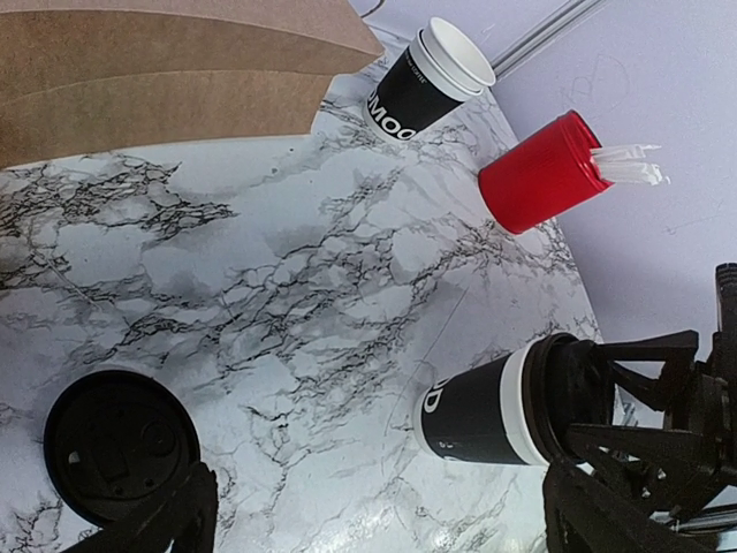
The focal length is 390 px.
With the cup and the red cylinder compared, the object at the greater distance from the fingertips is the red cylinder.
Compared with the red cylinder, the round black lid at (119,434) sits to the left in the photo.
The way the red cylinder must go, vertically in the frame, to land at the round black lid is down.
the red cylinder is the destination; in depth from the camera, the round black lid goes farther
